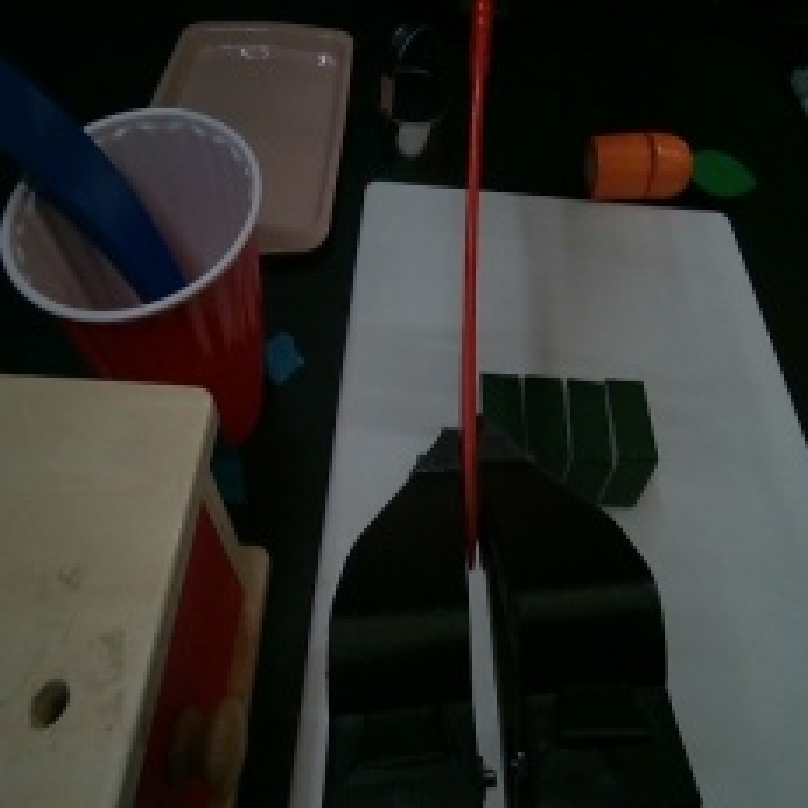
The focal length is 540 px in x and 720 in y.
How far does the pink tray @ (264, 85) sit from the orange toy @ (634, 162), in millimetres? 279
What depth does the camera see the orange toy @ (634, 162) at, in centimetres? 36.7
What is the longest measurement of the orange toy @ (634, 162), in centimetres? 7.2
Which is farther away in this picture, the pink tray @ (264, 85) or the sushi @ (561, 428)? pink tray
